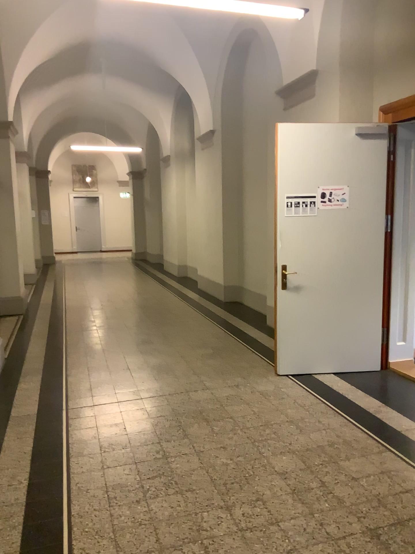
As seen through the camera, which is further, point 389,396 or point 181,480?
point 389,396

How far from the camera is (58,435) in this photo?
3.27 metres

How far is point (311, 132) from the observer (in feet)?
13.7

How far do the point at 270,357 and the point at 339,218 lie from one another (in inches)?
64.2

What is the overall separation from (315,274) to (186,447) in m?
2.07

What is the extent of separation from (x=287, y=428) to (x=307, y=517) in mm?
957

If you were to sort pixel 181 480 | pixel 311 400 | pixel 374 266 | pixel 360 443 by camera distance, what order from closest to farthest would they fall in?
pixel 181 480 < pixel 360 443 < pixel 311 400 < pixel 374 266

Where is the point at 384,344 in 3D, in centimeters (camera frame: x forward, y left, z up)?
(451, -175, -72)

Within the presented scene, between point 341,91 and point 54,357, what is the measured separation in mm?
4075

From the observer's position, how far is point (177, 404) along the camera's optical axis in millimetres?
3773

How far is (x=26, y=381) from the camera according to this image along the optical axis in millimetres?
4301

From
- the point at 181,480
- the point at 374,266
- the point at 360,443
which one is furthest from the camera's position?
the point at 374,266

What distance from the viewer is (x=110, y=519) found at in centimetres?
238

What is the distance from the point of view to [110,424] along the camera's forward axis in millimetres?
3428

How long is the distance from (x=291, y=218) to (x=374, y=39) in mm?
1893

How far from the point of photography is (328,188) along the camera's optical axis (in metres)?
4.24

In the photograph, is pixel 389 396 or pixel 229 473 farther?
pixel 389 396

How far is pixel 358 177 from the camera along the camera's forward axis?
4262 millimetres

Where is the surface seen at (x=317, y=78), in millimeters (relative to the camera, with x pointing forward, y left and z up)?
(4828, -1169, 2028)

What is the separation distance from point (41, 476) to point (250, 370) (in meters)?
2.33

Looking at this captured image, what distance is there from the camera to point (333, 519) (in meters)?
2.35

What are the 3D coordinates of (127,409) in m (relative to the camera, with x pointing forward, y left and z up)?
(3.69, 0.64, -1.11)

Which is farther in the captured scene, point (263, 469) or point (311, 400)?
point (311, 400)
